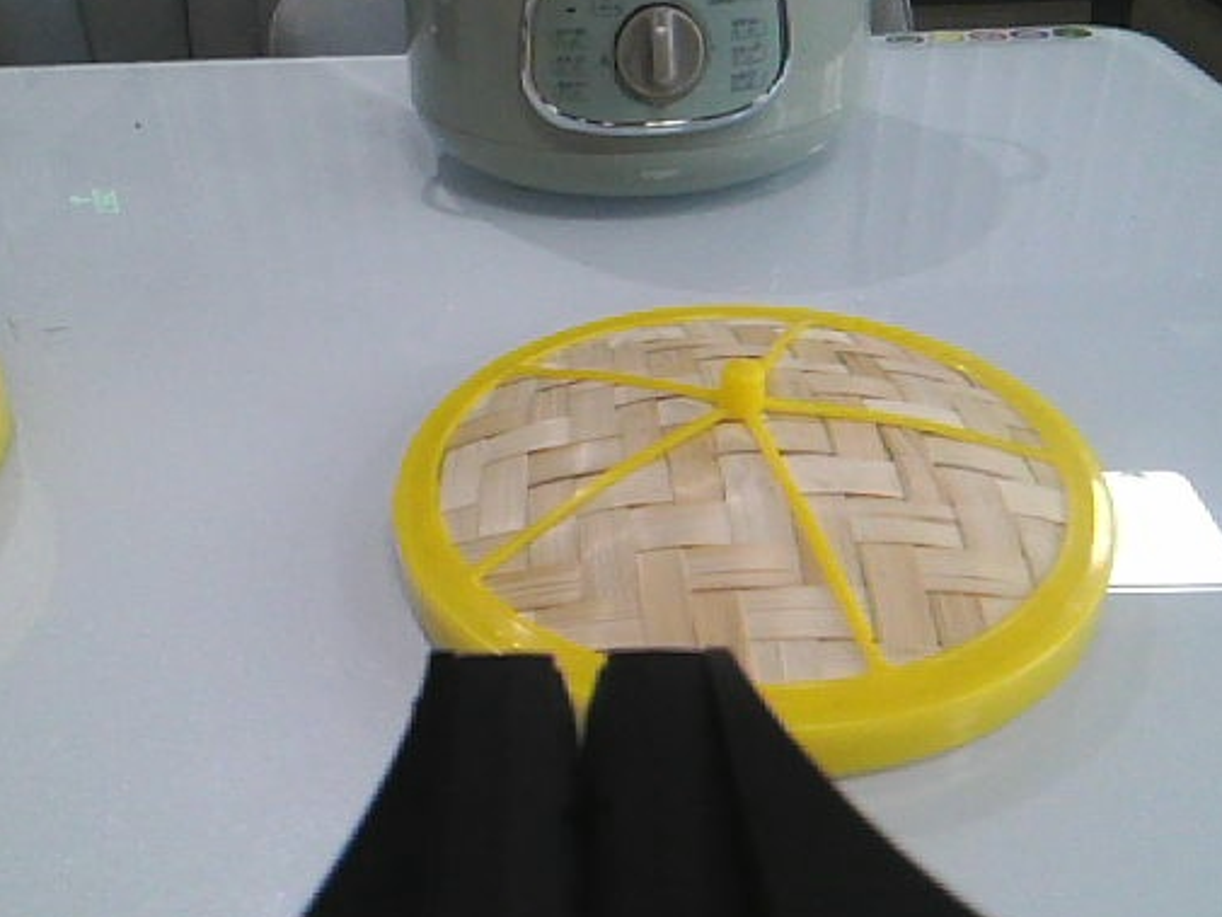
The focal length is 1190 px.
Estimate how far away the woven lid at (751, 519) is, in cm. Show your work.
Physical size ≈ 21.6 cm
Opposite edges: (425, 426), (1095, 617)
Size in pixels = √((1095 − 425)² + (617 − 426)²) = 697 px
Distance = focal length × physical size ÷ size in pixels = 1190 × 21.6 ÷ 697 = 36.9 cm
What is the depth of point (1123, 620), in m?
0.349
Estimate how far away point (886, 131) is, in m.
0.693
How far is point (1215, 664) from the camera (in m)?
0.334
